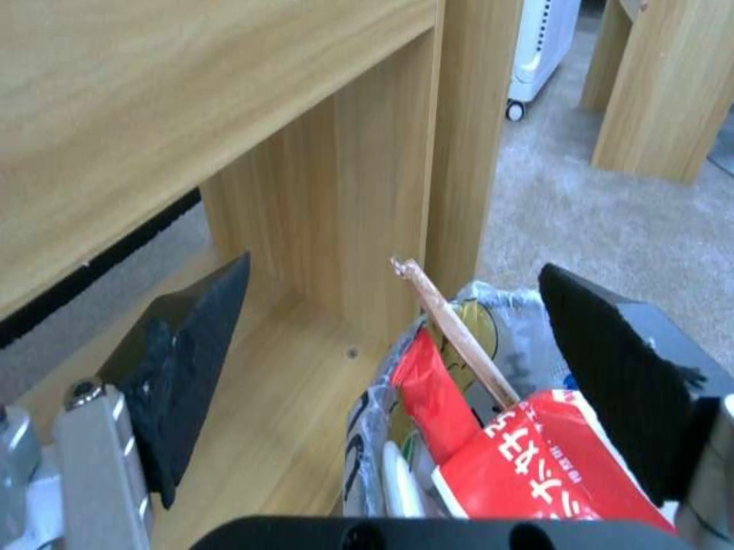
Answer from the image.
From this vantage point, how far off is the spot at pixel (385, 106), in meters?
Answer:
0.350 meters.
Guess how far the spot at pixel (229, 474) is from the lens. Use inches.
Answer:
Somewhere near 15.7 inches.
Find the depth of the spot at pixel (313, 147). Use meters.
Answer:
Around 0.427 meters.
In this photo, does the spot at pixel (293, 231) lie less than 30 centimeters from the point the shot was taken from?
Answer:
No
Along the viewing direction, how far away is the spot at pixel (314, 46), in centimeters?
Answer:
Its depth is about 18.3 centimeters.
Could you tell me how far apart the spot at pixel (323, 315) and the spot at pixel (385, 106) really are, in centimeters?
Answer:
Best guess: 25.9 centimeters.
